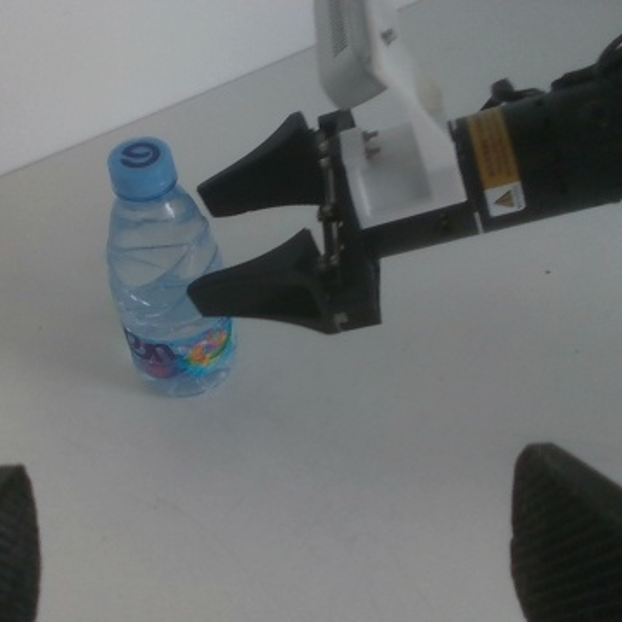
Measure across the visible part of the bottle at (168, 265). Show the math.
Physical size: about 6.2 cm
Endpoints: (109, 276), (220, 256)
Size in pixels = sqrt((220 - 109)^2 + (276 - 256)^2) = 113 px
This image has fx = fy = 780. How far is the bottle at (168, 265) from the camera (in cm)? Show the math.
Distance = focal length * physical size / size in pixels = 780 * 6.2 / 113 = 42.8 cm
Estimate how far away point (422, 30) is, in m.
0.772
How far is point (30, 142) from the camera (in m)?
0.667
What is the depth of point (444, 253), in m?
0.554
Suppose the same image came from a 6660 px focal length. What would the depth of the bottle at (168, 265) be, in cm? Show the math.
Distance = focal length * physical size / size in pixels = 6660 * 6.2 / 113 = 365.4 cm
